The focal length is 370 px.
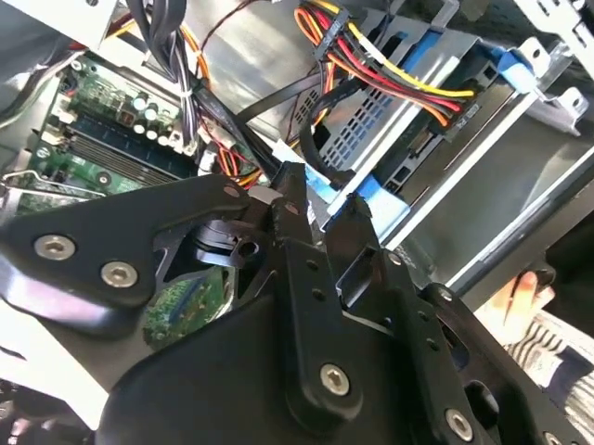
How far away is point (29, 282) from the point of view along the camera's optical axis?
60 mm

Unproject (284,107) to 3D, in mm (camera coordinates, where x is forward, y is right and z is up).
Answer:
(290, -8, 90)

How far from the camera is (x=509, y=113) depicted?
0.164 meters

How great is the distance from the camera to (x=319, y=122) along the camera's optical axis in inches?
9.43

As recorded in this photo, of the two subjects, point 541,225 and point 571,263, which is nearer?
point 541,225

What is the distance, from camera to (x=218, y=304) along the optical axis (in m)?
0.296

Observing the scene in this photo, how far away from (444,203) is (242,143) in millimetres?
143

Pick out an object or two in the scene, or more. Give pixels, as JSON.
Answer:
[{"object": "flat blue wire", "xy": [319, 188]}]

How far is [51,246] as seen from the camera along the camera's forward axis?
66 millimetres

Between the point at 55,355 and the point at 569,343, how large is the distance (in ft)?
2.536

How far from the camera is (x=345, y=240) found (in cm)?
13.2

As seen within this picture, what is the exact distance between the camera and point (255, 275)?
10.7 centimetres

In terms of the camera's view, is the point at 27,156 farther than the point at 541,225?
Yes

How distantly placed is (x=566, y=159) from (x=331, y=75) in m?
0.133

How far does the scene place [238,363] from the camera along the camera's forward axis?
6.5 centimetres

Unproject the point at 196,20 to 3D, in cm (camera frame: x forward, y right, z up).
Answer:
(25.3, -6.8, 13.9)

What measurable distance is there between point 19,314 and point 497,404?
0.103 m

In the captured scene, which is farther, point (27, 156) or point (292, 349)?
point (27, 156)
